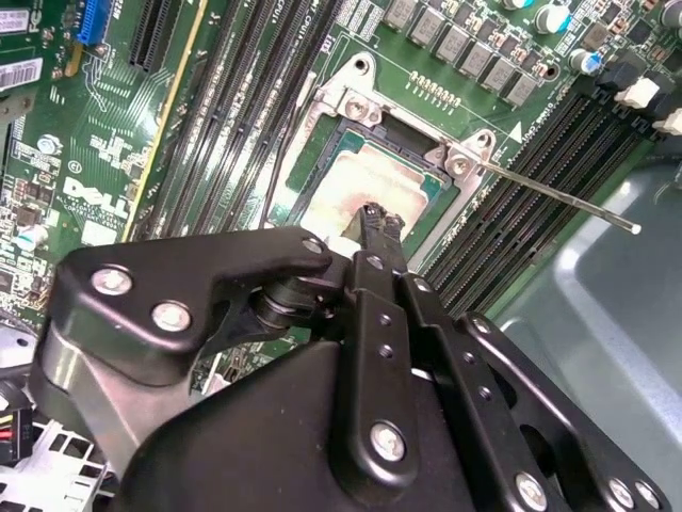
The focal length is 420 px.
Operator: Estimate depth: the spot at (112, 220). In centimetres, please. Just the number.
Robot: 18
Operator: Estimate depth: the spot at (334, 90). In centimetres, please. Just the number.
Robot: 15
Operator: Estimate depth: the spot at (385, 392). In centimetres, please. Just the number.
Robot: 7
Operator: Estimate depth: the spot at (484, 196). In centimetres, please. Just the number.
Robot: 18
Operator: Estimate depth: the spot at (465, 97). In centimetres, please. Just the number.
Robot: 16
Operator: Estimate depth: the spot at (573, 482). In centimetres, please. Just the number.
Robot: 9
